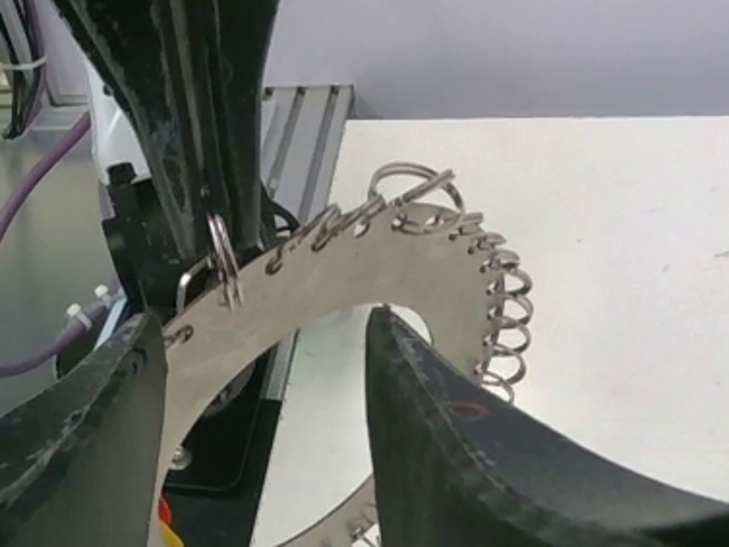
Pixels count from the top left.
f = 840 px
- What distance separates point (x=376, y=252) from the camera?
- Roughly 186 millimeters from the viewpoint.
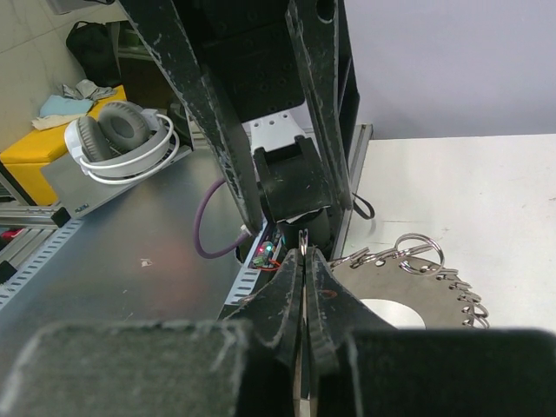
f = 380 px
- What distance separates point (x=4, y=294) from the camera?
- Roughly 570 millimeters from the viewpoint.
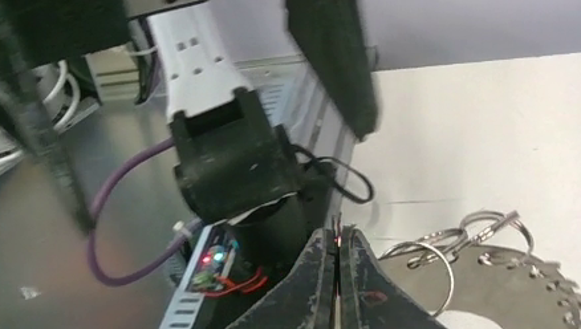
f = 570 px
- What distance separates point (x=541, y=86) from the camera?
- Roughly 545 millimeters from the viewpoint.
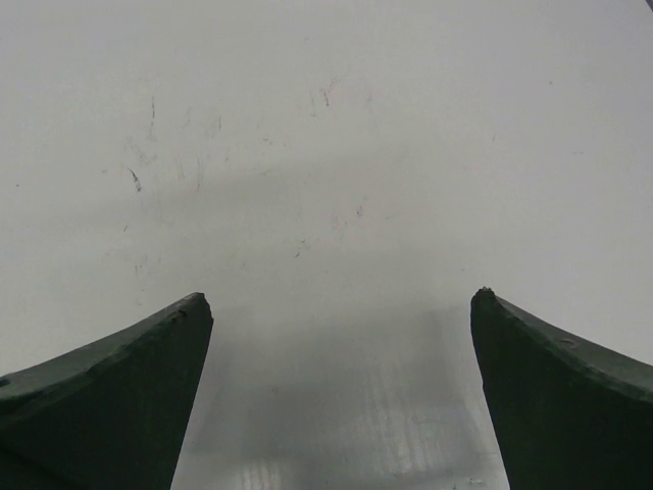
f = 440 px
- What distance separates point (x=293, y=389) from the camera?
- Roughly 170 millimeters from the viewpoint.
